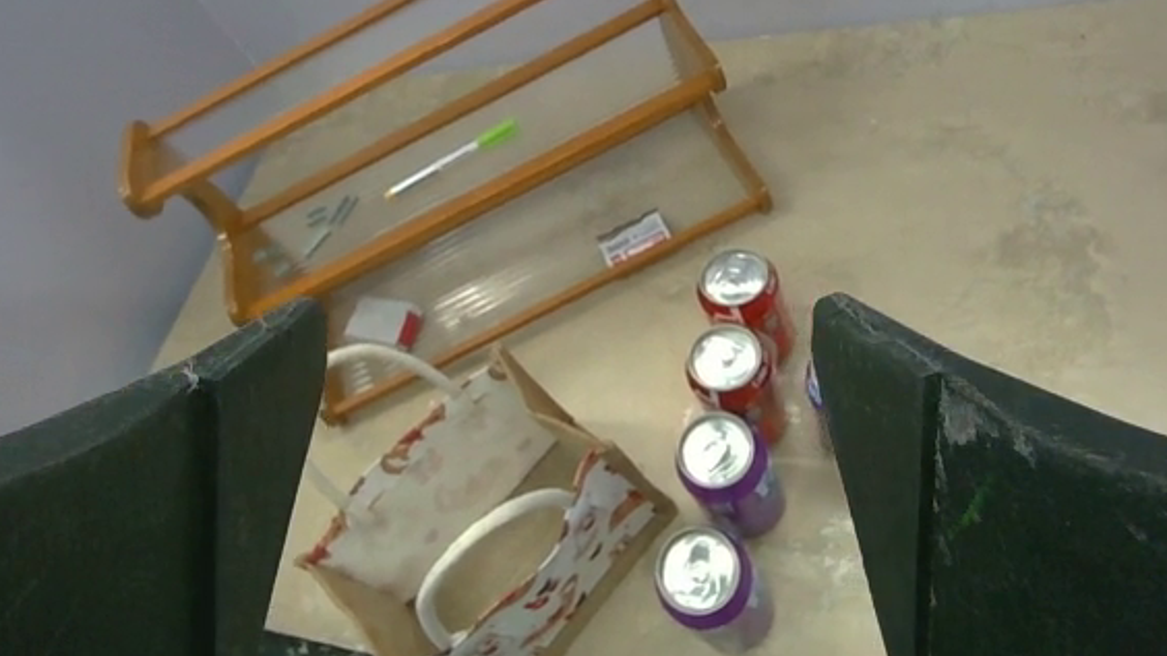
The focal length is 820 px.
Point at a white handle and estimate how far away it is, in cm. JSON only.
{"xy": [545, 499], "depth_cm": 55.8}
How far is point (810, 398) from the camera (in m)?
0.67
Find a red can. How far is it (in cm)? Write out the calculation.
Position in the image: (729, 367)
Opposite edges: (693, 345), (778, 399)
Size in the image = √((778 − 693)² + (399 − 345)²) = 101 px
Real size ≈ 7.8 cm
Distance = focal length × real size / size in the image = 820 × 7.8 / 101 = 63.3 cm
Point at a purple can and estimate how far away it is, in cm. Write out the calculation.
Position in the image: (723, 464)
Opposite edges: (692, 493), (768, 455)
Size in the image = √((768 − 692)² + (493 − 455)²) = 85 px
Real size ≈ 5.9 cm
Distance = focal length × real size / size in the image = 820 × 5.9 / 85 = 56.9 cm
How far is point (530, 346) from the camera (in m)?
0.81
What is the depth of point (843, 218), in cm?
76.6
